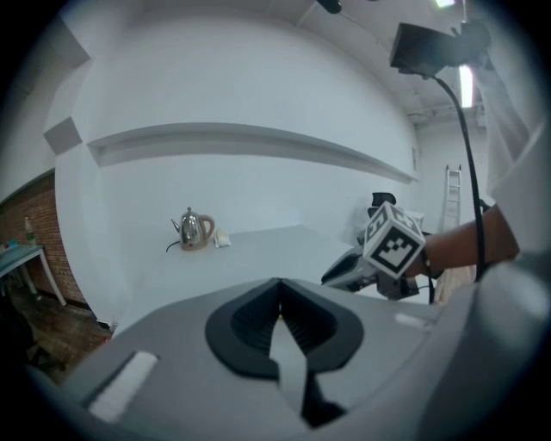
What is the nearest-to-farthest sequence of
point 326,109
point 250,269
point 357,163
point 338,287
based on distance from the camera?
point 338,287
point 250,269
point 326,109
point 357,163

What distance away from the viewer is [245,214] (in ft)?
2.800

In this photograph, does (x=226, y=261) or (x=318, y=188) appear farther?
(x=318, y=188)

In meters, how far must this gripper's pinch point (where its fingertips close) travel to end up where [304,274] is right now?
0.369

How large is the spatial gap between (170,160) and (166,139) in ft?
0.448

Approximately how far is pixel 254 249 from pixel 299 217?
1.655 feet

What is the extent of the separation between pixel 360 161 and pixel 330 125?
2.012 ft

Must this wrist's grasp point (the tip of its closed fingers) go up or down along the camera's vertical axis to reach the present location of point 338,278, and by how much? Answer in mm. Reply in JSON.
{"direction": "down", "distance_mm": 53}

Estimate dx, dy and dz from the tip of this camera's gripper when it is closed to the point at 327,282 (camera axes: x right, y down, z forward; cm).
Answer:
(9.1, 6.8, 11.6)

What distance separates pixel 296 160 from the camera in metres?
0.910

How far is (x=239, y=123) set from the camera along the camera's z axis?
59.8cm

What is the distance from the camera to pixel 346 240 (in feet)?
4.318

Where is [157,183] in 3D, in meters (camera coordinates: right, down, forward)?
(-0.695, -0.212, 0.602)

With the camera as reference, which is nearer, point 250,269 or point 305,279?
point 305,279

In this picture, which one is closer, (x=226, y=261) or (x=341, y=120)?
(x=226, y=261)

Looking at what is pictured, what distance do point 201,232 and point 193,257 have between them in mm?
152

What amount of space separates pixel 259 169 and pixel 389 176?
6.299ft

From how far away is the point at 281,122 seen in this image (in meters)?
0.682

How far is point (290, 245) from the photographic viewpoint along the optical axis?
68.1cm

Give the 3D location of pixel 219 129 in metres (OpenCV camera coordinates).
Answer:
(-0.327, -0.523, 0.633)

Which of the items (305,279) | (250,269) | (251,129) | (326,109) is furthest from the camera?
(326,109)

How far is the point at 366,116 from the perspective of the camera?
97.5cm

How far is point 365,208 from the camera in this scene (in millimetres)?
1351

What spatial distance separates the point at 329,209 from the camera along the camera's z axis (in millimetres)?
1123

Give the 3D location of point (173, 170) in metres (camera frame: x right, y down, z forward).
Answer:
(-0.602, -0.288, 0.627)

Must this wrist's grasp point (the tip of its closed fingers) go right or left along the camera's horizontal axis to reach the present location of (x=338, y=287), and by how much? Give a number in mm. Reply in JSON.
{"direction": "right", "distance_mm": 106}

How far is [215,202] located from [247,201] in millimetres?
203
